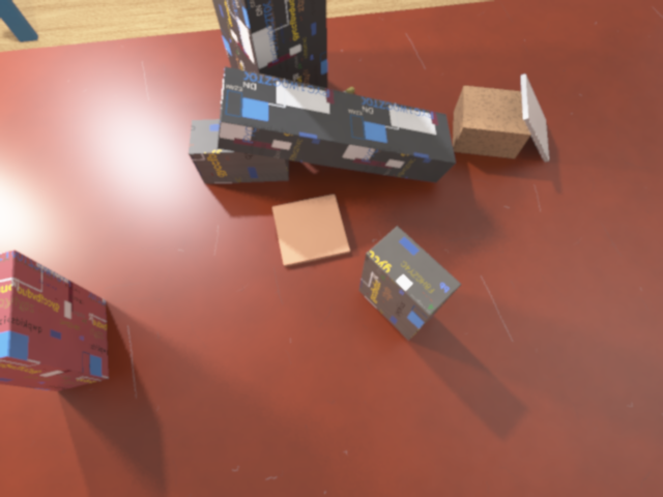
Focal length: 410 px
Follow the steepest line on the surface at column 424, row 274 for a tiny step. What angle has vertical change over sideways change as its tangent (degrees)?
0°.
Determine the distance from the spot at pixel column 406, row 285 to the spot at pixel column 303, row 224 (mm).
170 millimetres.
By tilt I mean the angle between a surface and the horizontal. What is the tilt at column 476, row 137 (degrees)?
90°.
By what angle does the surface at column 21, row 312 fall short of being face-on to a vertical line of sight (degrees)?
90°.
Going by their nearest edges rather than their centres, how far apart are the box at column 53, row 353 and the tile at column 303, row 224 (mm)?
190 millimetres.
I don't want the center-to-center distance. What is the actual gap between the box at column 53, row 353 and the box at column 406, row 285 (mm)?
262 millimetres.
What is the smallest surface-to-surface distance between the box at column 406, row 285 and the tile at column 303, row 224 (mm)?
38 millimetres.
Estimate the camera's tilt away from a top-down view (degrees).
24°.
